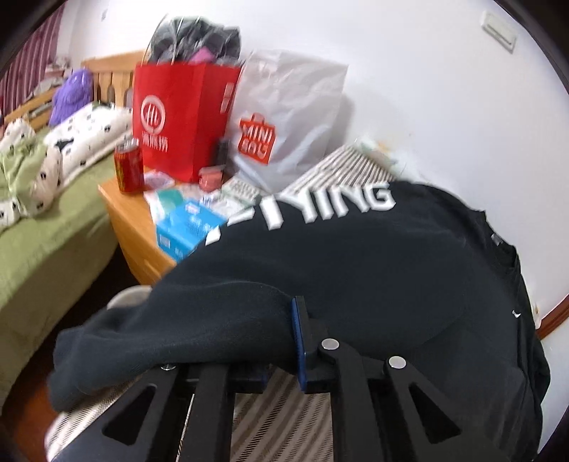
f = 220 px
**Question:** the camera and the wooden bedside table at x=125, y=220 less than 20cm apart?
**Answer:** No.

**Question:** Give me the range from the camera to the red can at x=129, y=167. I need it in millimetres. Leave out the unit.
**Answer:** 334

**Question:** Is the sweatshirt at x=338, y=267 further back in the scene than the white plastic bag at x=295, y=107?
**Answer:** No.

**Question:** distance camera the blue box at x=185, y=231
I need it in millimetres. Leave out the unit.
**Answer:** 300

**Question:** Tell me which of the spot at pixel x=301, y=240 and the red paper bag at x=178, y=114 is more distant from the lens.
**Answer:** red paper bag at x=178, y=114

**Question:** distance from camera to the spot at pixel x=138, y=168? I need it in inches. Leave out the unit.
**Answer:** 14.1

